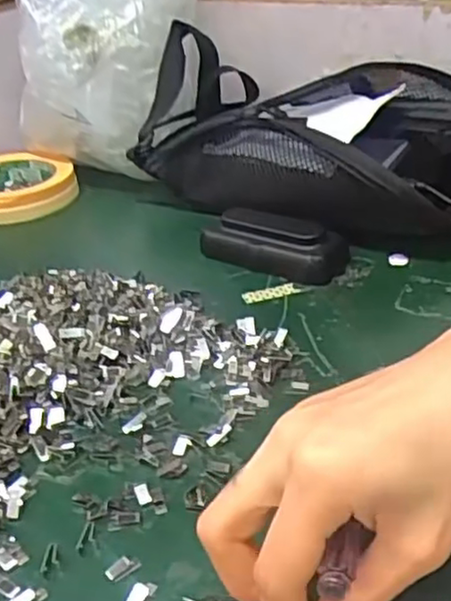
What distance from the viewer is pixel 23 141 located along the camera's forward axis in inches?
25.99

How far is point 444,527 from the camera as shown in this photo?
8.20 inches

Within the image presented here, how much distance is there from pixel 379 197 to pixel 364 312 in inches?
3.29

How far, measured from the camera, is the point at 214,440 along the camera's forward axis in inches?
13.21

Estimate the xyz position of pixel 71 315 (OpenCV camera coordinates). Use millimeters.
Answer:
(-90, 10, 416)

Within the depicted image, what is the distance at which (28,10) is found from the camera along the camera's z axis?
59.9 cm

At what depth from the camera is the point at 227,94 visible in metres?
0.63

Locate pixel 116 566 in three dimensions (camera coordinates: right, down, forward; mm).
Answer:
(-45, 110, 276)

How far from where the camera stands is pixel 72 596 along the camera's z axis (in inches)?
10.51

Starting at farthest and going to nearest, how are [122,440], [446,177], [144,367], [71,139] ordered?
[71,139] > [446,177] > [144,367] > [122,440]

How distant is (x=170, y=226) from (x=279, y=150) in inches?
4.50

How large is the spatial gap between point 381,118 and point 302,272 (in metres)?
0.14

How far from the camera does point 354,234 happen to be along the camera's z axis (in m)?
0.48

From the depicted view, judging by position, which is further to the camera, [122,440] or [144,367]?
[144,367]

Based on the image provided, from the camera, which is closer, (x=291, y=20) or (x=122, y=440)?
(x=122, y=440)

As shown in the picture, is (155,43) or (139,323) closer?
(139,323)

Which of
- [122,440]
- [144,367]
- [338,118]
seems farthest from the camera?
[338,118]

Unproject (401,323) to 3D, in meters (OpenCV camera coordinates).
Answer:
(0.108, 0.014, 0.407)

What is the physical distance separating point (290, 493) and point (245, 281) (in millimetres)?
278

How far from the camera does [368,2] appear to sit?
0.57m

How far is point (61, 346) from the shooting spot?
394mm

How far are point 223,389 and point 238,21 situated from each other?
380 millimetres

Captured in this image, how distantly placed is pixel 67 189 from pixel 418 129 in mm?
305
